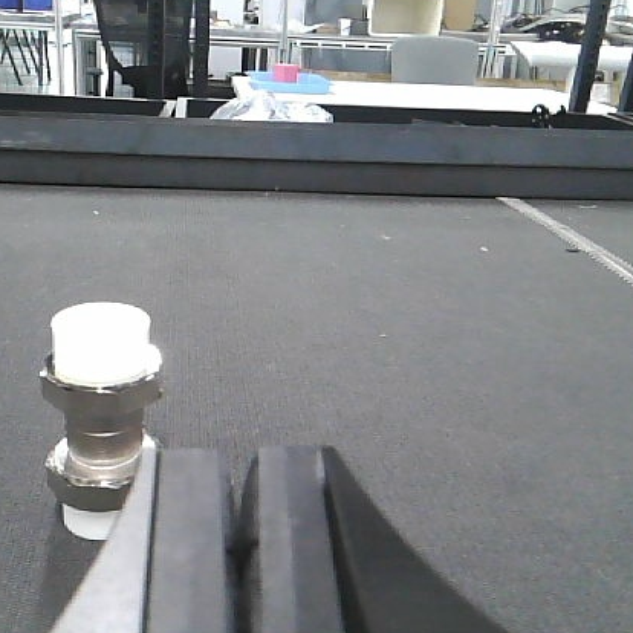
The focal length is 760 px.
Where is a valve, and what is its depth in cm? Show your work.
Position in the image: (103, 413)
Edges: (100, 301), (100, 540)
Size in the image = 540 - 301 = 239 px
True size ~ 10.1 cm
Distance from the camera = focal length * true size / size in the image = 760 * 10.1 / 239 = 32.1 cm
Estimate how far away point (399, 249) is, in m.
0.71
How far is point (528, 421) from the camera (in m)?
0.43
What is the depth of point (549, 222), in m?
0.82
